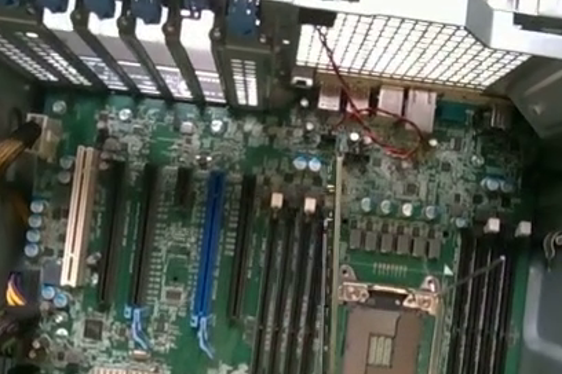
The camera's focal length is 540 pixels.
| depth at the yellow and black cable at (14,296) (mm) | 307 |
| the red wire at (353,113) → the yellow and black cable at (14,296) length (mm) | 228 |
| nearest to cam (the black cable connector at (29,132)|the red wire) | black cable connector |
